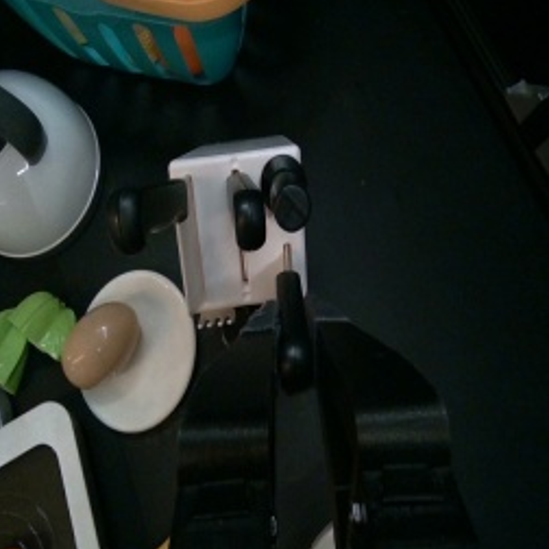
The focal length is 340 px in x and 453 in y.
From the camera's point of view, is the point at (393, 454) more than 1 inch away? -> yep
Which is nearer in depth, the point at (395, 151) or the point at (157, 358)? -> The point at (157, 358) is in front.
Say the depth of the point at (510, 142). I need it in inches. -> I'd estimate 13 inches.
